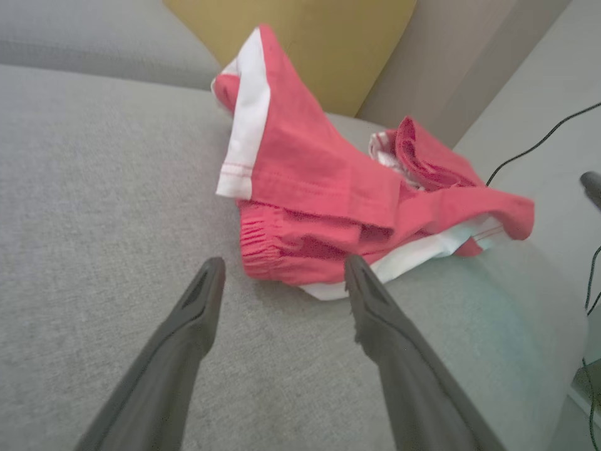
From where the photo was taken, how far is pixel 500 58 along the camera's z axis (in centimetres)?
68.2

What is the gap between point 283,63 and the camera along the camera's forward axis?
20.2cm

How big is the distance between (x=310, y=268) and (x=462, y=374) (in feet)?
0.46

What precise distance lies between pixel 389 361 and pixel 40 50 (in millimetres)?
529

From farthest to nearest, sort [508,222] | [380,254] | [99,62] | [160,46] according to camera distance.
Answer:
[160,46]
[99,62]
[508,222]
[380,254]

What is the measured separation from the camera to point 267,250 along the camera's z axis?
15.3 centimetres

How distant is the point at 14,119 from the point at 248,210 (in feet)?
0.56

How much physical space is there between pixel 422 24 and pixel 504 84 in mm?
298

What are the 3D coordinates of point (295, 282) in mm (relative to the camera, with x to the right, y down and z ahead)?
(-3, 30, 162)

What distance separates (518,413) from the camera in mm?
217

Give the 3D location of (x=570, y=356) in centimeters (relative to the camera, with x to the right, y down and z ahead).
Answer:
(27.2, 13.2, 30.6)

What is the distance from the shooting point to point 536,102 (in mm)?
765

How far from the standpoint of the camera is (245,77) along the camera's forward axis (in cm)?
17.6

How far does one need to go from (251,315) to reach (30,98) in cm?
22.8

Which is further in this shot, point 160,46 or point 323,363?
point 160,46

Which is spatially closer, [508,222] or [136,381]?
[136,381]

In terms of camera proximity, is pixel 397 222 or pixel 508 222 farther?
pixel 508 222

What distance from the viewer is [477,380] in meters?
0.21

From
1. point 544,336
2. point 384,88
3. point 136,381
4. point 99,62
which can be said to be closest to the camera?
point 136,381

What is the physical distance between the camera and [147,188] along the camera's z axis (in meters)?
0.19

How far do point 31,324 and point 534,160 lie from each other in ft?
3.15

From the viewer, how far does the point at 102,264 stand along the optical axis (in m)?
0.14

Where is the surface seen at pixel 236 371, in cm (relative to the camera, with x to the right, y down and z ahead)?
(-2.9, 6.7, 13.7)
